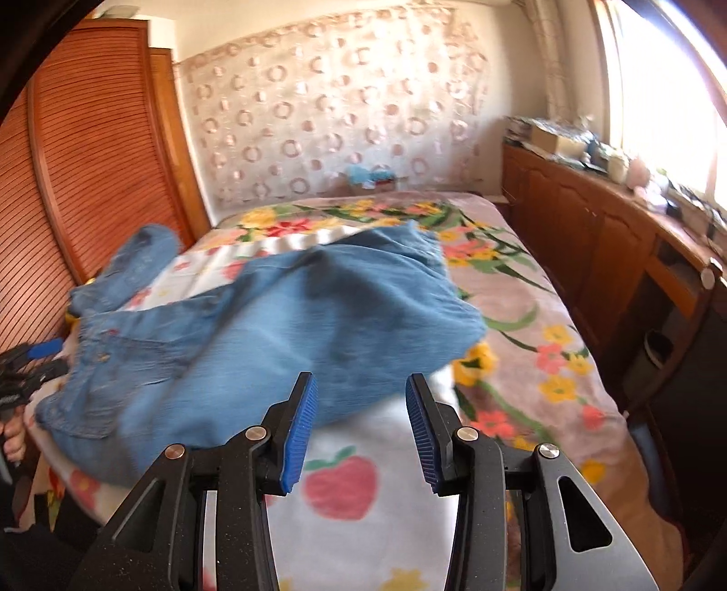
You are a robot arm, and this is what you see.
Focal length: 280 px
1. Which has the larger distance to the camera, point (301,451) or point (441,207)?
point (441,207)
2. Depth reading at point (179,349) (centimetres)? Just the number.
23.8
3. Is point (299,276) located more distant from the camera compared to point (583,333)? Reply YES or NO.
NO
